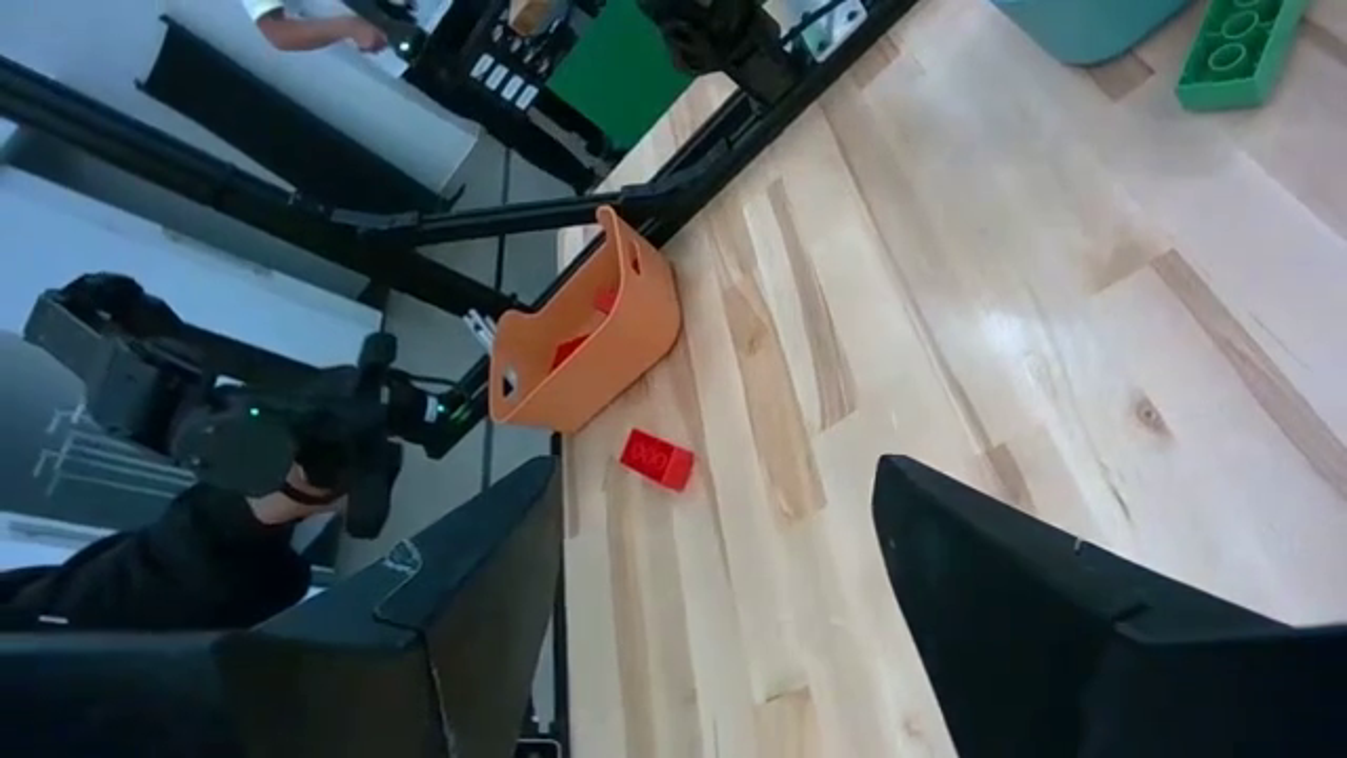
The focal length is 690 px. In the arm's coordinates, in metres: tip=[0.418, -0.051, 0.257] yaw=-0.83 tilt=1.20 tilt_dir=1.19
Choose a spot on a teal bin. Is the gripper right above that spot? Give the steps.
Teal bin: at (1087, 30)
Going straight down, the gripper lands at: (1241, 704)
Error right in the picture ≈ 0.077 m (measured in the arm's xy plane; from this camera angle, the point appears left of the landing spot)
Error up in the picture ≈ 0.304 m
Picture right, in the arm's axes = (cos(yaw), sin(yaw)) = (cos(-0.83), sin(-0.83)) = (0.675, -0.738)
Picture up, in the arm's axes = (-sin(yaw), cos(yaw)) = (0.738, 0.675)
Move = error right × picture right + error up × picture up = 0.077 × (0.675, -0.738) + 0.304 × (0.738, 0.675) = (0.276, 0.148) m
New position = tip + move = (0.418, -0.051) + (0.276, 0.148) = (0.694, 0.097) m
Distance to move = √(0.276² + 0.148²) = 0.313 m
Lined up (within 0.02 m)? 0.313 ≥ 0.02, so no
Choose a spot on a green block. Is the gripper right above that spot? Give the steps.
Green block: at (1247, 34)
Going straight down, the gripper lands at: (1241, 704)
Error right in the picture ≈ 0.122 m
Error up in the picture ≈ 0.255 m
Picture right, in the arm's axes = (cos(yaw), sin(yaw)) = (cos(-0.83), sin(-0.83)) = (0.675, -0.738)
Picture up, in the arm's axes = (-sin(yaw), cos(yaw)) = (0.738, 0.675)
Move = error right × picture right + error up × picture up = 0.122 × (0.675, -0.738) + 0.255 × (0.738, 0.675) = (0.271, 0.082) m
New position = tip + move = (0.418, -0.051) + (0.271, 0.082) = (0.689, 0.031) m
Distance to move = √(0.271² + 0.082²) = 0.283 m
Lined up (within 0.02 m)? 0.283 ≥ 0.02, so no
